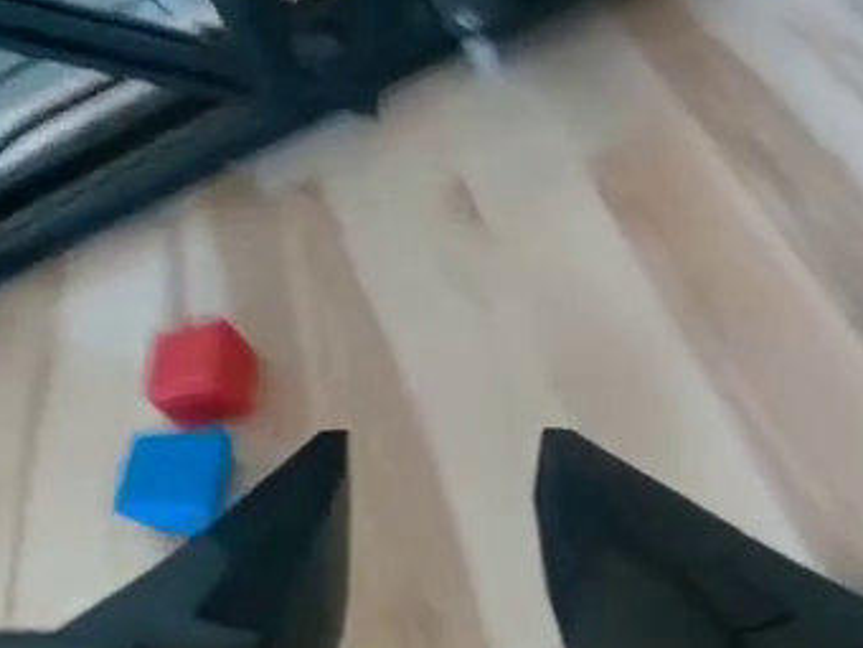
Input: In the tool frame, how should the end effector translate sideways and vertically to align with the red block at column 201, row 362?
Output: left 7.3 centimetres; down 6.2 centimetres
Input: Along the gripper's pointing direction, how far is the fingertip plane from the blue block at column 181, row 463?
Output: ~15.7 centimetres
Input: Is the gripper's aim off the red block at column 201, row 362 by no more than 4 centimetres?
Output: no
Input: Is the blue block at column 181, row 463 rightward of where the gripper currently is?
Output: no
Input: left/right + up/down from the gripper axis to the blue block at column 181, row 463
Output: left 7.7 centimetres; down 8.9 centimetres
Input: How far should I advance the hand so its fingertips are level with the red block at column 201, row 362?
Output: ~18.5 centimetres
